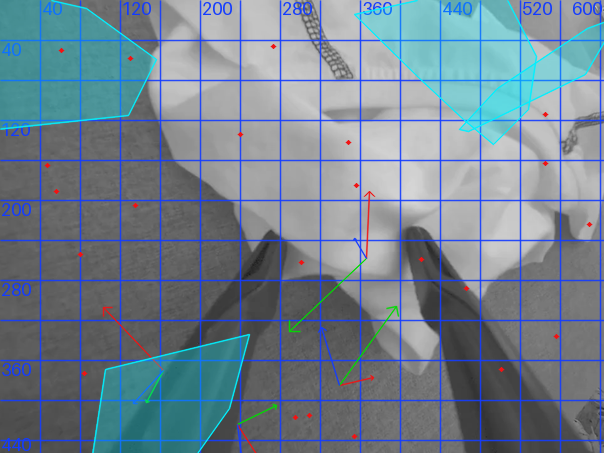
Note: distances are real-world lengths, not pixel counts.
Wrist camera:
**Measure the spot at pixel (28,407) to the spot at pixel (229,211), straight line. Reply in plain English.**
Straight-line distance, the spot at pixel (28,407) to the spot at pixel (229,211): 85 millimetres.

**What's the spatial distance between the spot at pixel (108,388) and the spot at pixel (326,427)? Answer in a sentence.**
The estimated distance from the spot at pixel (326,427) to the spot at pixel (108,388) is 80 millimetres.

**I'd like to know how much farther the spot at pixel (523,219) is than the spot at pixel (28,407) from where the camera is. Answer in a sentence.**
The additional distance from the camera to the spot at pixel (523,219), beyond the spot at pixel (28,407), is 37 millimetres.

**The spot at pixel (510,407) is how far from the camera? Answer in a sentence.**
Judging by eye, the spot at pixel (510,407) is 54 millimetres from the camera.

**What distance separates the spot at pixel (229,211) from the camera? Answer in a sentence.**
The spot at pixel (229,211) sits 125 millimetres from the camera.

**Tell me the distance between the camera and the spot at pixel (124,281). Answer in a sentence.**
The spot at pixel (124,281) has a depth from the camera of 109 millimetres.

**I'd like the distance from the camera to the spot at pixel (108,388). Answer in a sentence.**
The distance between the lens and the spot at pixel (108,388) is 103 millimetres.

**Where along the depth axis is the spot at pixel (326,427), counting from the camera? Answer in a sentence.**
The depth of the spot at pixel (326,427) is 125 millimetres.

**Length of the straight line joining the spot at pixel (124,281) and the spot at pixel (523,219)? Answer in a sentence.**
Measured in 3D, the distance from the spot at pixel (124,281) to the spot at pixel (523,219) is 166 millimetres.

